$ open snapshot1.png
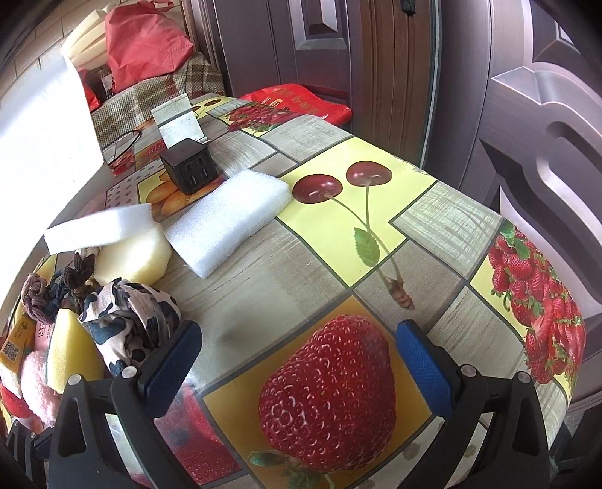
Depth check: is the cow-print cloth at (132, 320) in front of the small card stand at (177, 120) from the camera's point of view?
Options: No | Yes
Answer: Yes
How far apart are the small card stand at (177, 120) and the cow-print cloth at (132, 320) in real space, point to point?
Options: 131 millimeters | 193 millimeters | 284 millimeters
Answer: 284 millimeters
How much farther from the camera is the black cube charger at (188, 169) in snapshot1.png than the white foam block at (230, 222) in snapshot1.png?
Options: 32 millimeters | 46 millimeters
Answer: 46 millimeters
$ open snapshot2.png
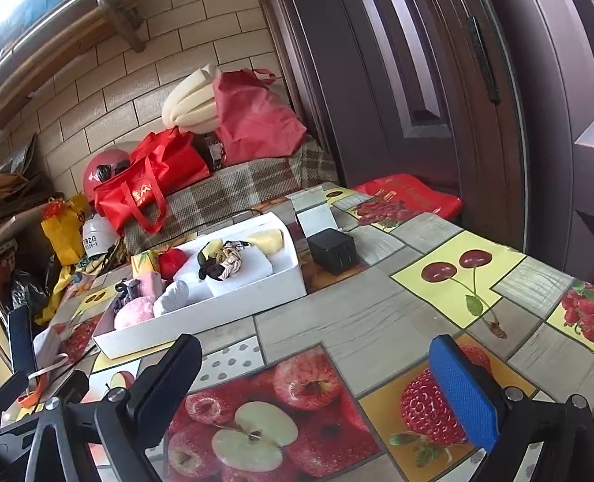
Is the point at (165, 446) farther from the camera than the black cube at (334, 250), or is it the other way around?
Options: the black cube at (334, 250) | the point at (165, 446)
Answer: the black cube at (334, 250)
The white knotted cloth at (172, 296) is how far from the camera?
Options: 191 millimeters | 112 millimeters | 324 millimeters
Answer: 324 millimeters
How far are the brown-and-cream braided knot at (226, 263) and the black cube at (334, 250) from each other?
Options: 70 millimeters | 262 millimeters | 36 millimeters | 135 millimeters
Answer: 135 millimeters
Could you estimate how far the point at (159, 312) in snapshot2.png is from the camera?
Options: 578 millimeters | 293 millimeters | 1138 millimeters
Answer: 293 millimeters
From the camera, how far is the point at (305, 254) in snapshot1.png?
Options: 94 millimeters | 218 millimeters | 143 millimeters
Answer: 143 millimeters
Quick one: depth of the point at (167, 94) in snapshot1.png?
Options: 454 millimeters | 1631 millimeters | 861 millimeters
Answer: 454 millimeters
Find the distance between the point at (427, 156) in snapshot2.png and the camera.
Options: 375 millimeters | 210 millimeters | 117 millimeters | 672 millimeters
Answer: 672 millimeters
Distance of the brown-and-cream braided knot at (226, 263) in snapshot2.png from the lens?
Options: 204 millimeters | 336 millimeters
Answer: 336 millimeters
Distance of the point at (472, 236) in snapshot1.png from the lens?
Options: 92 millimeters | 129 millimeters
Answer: 129 millimeters
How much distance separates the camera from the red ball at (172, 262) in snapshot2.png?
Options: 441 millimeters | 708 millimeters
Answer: 441 millimeters
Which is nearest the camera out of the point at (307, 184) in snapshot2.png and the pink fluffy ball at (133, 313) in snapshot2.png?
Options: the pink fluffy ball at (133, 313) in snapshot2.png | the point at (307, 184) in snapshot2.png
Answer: the pink fluffy ball at (133, 313) in snapshot2.png
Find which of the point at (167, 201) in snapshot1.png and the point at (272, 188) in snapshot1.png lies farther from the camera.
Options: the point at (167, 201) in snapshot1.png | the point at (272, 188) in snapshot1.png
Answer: the point at (167, 201) in snapshot1.png
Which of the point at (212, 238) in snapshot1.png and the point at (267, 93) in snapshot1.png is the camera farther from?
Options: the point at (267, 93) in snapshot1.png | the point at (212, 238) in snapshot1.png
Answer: the point at (267, 93) in snapshot1.png
